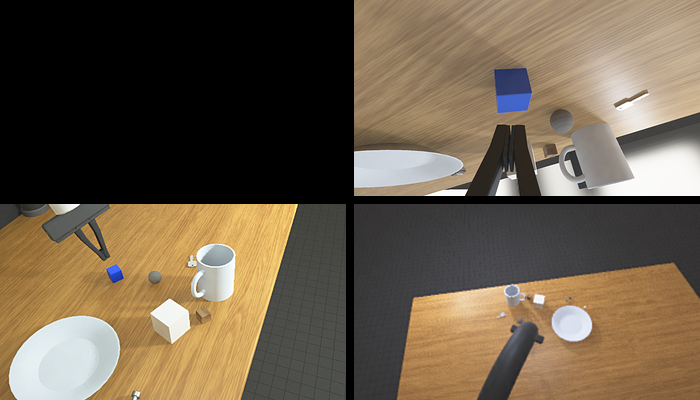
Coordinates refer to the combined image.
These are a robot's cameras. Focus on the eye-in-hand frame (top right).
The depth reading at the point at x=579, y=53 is 146mm.
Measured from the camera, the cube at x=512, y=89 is 133mm away.
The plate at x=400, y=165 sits 286mm from the camera.
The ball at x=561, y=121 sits 208mm from the camera.
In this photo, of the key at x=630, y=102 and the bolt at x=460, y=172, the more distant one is the bolt.
